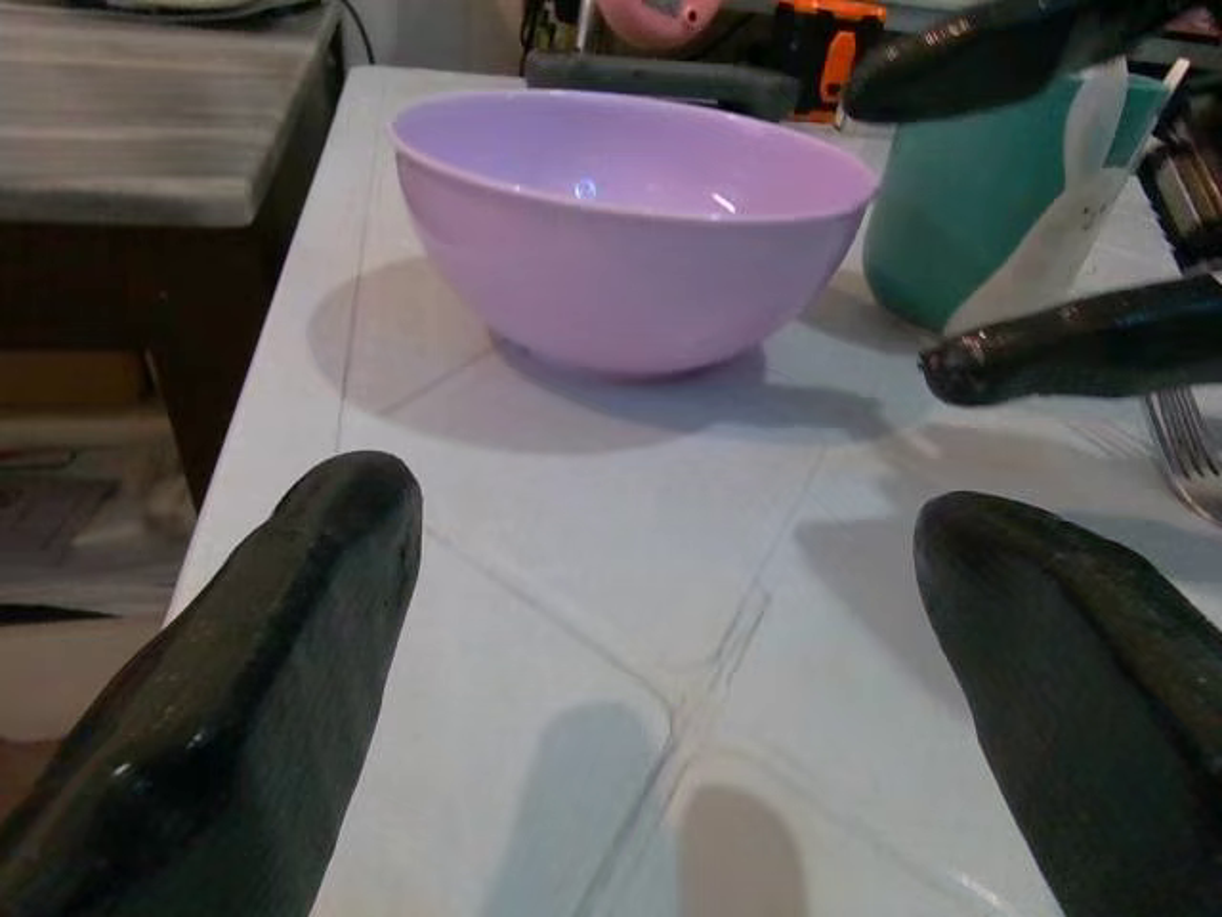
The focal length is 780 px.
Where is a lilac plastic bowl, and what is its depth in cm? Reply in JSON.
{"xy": [631, 237], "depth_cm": 19.6}
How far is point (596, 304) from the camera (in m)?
0.216
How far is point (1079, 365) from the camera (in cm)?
15.1
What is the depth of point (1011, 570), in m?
0.081
